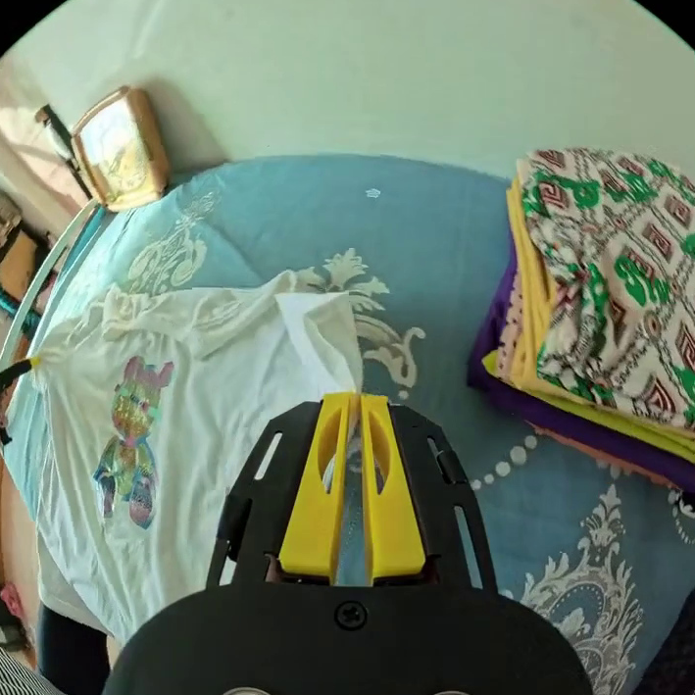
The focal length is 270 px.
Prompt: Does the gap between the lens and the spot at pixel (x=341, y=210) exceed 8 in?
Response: yes

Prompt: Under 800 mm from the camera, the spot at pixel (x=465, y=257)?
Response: yes

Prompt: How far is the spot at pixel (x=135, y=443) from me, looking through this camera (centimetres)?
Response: 31.9 cm, roughly.

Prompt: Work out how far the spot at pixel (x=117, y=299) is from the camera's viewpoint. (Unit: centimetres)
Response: Roughly 46.4 cm from the viewpoint.

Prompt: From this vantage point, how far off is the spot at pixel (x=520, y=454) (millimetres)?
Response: It's about 237 mm away.

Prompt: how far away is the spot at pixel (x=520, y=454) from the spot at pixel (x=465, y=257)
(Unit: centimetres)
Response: The distance is about 26.2 cm.

